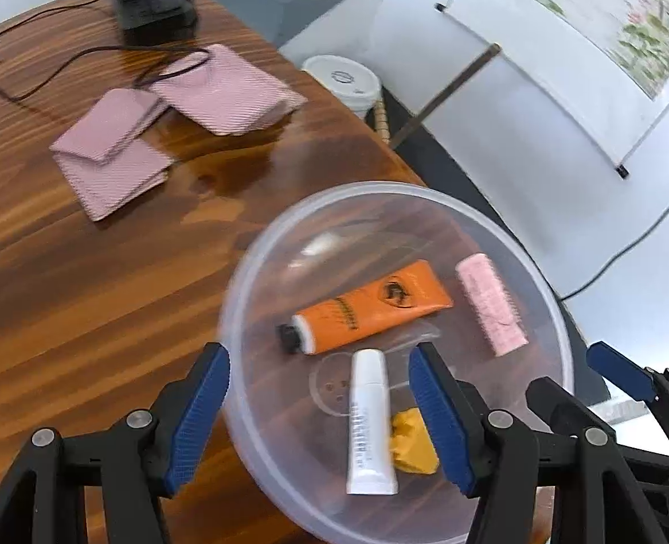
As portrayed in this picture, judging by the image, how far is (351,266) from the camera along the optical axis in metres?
0.226

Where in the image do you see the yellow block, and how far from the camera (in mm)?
(416, 442), 152 mm

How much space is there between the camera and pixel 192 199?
222 mm

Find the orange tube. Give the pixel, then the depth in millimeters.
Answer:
(369, 308), 193 millimeters

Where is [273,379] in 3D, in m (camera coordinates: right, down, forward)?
(-0.032, 0.057, 0.179)

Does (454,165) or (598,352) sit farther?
(454,165)

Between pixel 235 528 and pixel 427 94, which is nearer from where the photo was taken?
pixel 235 528

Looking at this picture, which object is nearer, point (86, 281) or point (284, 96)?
point (86, 281)

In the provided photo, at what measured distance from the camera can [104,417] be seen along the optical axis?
0.475ft

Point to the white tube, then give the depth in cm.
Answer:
(369, 420), 16.4 cm

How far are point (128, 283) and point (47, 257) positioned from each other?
0.215ft

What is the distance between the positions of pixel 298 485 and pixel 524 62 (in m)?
1.109

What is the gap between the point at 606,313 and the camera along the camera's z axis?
0.868 metres

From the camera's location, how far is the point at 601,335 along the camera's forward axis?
90.3 centimetres

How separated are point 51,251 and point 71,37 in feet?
1.180

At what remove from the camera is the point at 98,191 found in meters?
0.198

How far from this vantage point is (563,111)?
2.495ft

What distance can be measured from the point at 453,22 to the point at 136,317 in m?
1.217

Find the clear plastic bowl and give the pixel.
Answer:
(264, 473)

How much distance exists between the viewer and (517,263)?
0.232 meters

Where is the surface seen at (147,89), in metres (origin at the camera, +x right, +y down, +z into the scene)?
(-0.171, -0.167, 0.259)

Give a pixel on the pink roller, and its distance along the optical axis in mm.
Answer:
[489, 306], 217 mm
